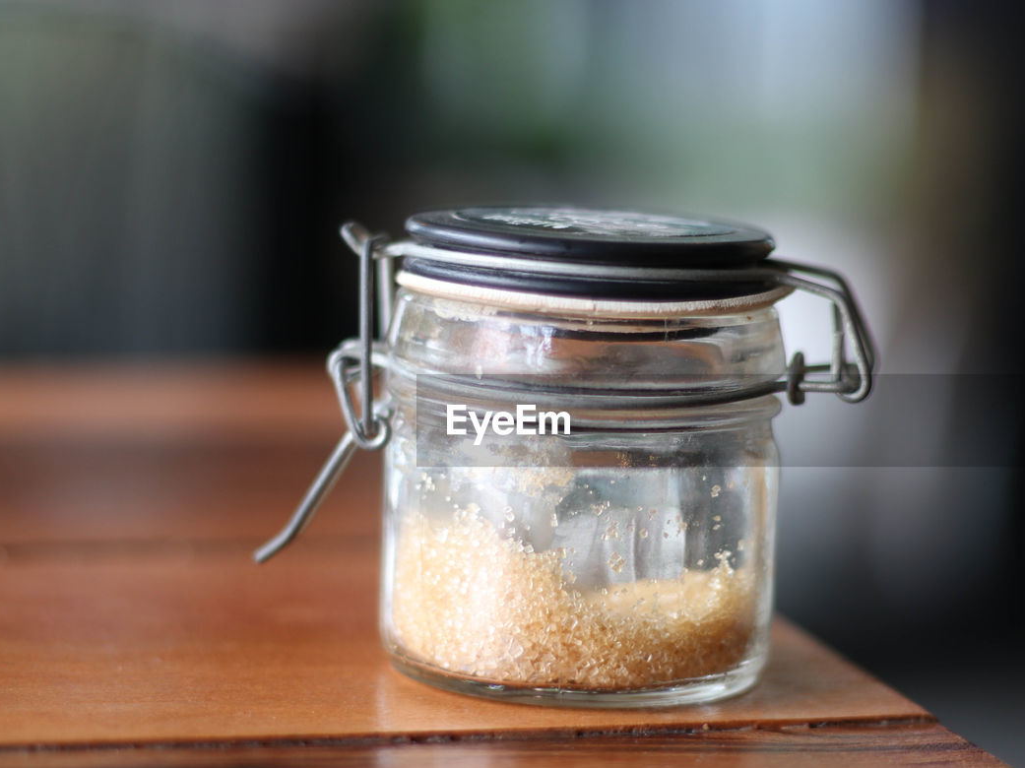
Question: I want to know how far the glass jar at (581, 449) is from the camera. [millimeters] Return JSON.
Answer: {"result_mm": 286}

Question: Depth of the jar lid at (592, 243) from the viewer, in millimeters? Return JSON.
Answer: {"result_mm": 276}

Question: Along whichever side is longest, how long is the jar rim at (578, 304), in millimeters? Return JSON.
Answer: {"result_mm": 58}

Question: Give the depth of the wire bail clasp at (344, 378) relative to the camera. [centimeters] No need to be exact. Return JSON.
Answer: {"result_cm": 31}

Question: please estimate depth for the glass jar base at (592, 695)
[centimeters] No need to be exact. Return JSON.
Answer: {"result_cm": 29}

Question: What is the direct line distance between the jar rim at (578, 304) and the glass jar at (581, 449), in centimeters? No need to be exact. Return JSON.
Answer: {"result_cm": 2}

